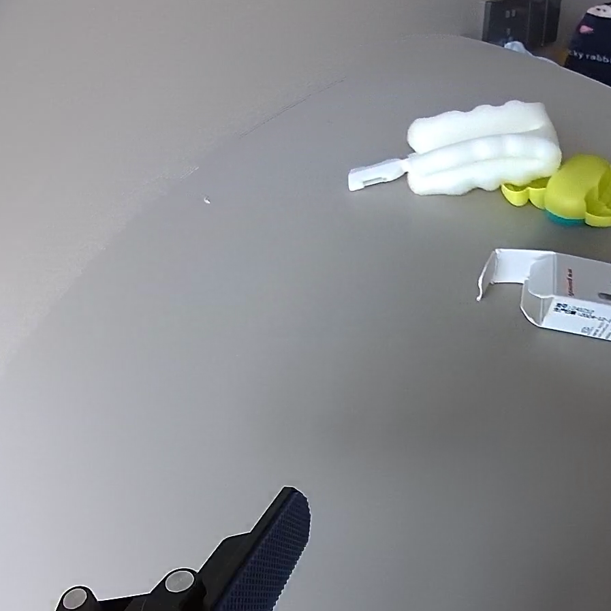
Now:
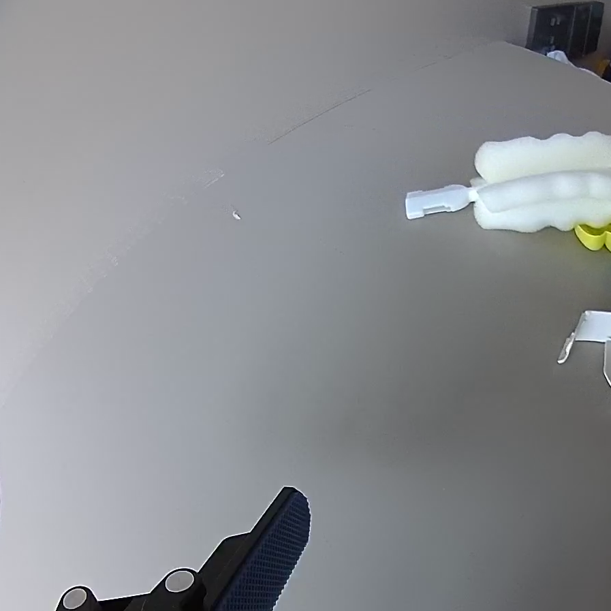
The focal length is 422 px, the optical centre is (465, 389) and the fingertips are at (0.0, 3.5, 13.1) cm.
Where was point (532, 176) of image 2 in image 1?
[455, 143]
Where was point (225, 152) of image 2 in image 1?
[199, 147]
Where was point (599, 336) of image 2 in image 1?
[516, 276]
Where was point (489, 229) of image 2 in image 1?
[422, 194]
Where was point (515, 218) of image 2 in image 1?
[443, 182]
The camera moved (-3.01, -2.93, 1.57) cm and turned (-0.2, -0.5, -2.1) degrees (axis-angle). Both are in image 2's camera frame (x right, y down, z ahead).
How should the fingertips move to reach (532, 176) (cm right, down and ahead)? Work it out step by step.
Same point in image 1: (455, 143)
Lens distortion: too large to triangulate
Estimated depth ≈ 17.6 cm
Right of the camera ≈ 3.1 cm
Down from the camera ≈ -9.9 cm
From the fingertips = (right, down, depth) - fingertips = (3.1, -9.9, 17.6) - (0.0, 3.5, 13.1) = (3.1, -13.4, 4.5) cm
Is that point where the fingertips would close? no
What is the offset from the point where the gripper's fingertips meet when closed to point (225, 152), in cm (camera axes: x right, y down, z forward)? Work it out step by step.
Same point in image 1: (199, 147)
Lens distortion: too large to triangulate
Estimated depth ≈ 20.6 cm
Right of the camera ≈ -15.4 cm
Down from the camera ≈ -15.2 cm
From the fingertips = (right, down, depth) - fingertips = (-15.4, -15.2, 20.6) - (0.0, 3.5, 13.1) = (-15.4, -18.7, 7.5) cm
Is that point where the fingertips would close? no
